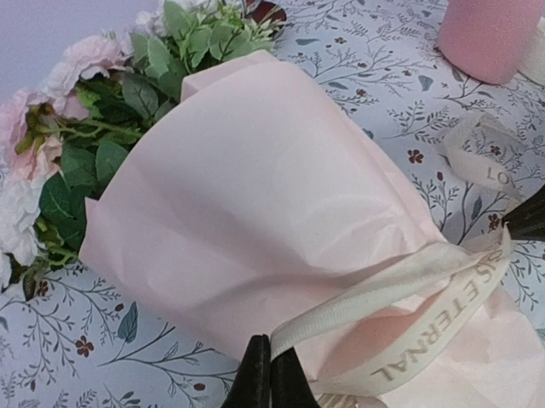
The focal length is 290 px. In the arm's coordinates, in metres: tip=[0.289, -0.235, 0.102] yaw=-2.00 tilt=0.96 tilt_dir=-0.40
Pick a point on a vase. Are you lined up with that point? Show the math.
Vase: at (485, 34)
Where the gripper would land if it went straight down: (279, 347)
Gap right in the image ≈ 0.252 m
Gap up in the image ≈ 0.283 m
Image right, in the arm's axes = (cos(yaw), sin(yaw)) = (cos(-2.00), sin(-2.00)) = (-0.416, -0.909)
Image up, in the arm's axes = (-sin(yaw), cos(yaw)) = (0.909, -0.416)
Move = gap right * image right + gap up * image up = 0.252 * (-0.416, -0.909) + 0.283 * (0.909, -0.416) = (0.152, -0.347) m
Target = tip + move = (0.289, -0.235) + (0.152, -0.347) = (0.441, -0.582) m
Distance to move = sqrt(0.152^2 + (-0.347)^2) = 0.379 m
Lined up (within 0.02 m)? 0.379 >= 0.02, so no
